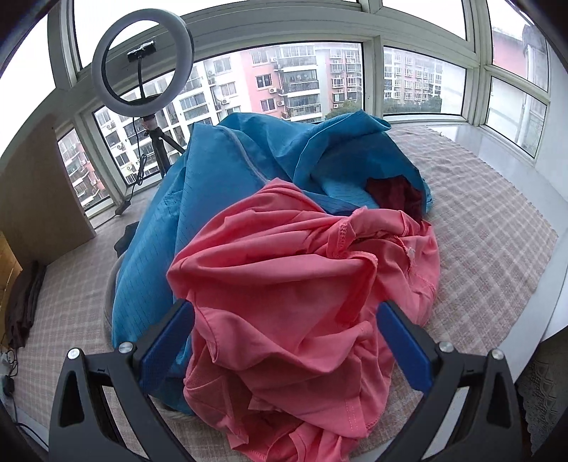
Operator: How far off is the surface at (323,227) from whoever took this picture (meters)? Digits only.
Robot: 0.166
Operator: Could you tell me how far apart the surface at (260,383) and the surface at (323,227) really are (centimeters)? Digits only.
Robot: 13.0
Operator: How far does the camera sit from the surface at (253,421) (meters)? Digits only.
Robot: 0.137
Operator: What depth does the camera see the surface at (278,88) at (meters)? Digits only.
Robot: 0.545
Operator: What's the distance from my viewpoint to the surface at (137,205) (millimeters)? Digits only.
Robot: 524
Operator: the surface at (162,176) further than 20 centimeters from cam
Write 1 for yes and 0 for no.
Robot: 1
